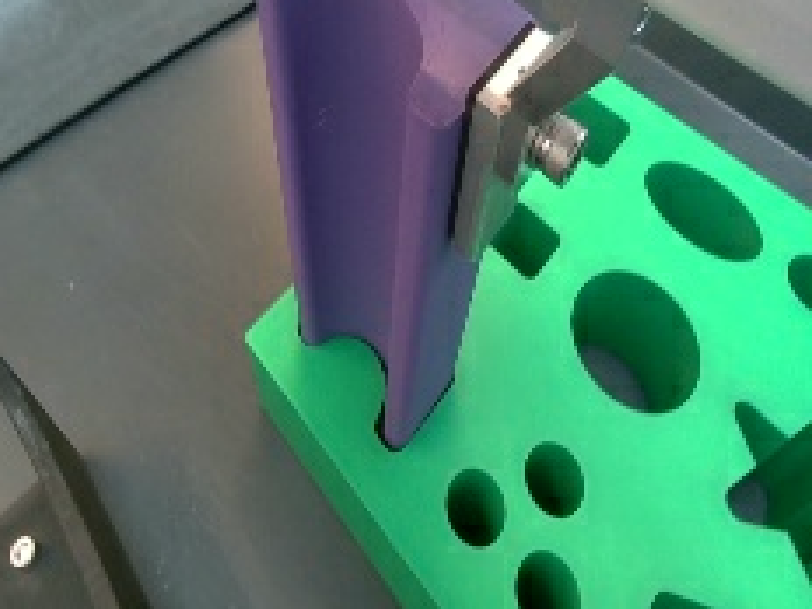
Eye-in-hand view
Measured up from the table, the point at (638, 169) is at 5 cm.
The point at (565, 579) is 4 cm above the table.
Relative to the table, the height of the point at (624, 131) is 5 cm.
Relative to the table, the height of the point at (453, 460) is 5 cm.
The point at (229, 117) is 0 cm above the table.
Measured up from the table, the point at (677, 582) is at 5 cm.
